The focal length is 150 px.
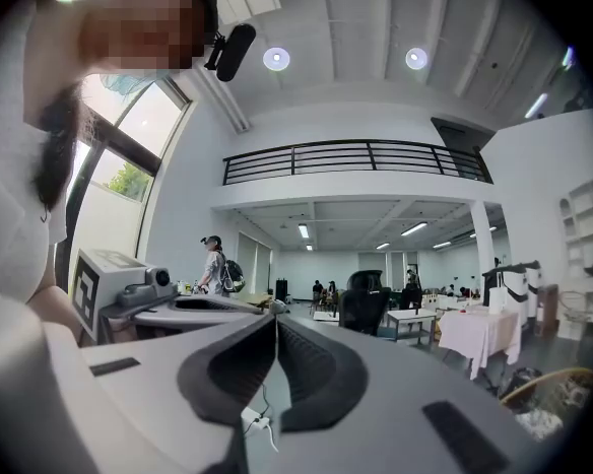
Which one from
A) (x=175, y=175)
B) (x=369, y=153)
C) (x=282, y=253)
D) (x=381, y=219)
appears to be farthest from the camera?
(x=282, y=253)

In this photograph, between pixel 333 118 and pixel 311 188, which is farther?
pixel 333 118

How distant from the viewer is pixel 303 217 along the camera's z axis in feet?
12.798

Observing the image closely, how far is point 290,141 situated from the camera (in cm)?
312.1

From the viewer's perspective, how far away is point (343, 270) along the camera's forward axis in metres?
5.068

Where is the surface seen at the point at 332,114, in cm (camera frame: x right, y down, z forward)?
(90.2, -290.2, 308.9)

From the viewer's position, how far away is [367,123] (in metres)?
2.918

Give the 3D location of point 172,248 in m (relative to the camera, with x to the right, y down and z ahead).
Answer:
(-1.897, 0.157, 1.915)

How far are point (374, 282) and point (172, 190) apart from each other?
2846 mm

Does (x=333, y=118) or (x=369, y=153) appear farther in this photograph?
(x=333, y=118)

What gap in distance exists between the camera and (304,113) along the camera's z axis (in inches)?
126.83

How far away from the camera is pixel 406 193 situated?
7.447 ft

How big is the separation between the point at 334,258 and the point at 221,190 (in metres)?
4.026

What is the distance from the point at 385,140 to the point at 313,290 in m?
4.663

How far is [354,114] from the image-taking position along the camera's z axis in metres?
3.002

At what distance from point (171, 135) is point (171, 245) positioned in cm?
198.3

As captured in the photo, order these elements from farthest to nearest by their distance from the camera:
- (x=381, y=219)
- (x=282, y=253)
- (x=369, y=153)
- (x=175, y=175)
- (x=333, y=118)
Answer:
(x=282, y=253) > (x=381, y=219) > (x=333, y=118) > (x=369, y=153) > (x=175, y=175)

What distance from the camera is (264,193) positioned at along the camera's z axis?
2703mm

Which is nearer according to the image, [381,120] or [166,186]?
[166,186]

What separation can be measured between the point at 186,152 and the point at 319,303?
211.53 inches

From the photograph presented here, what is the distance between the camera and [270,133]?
129.18 inches

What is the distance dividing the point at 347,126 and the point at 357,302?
358.1cm

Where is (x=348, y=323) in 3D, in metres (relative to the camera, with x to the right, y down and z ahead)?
(0.411, 0.654, 1.057)
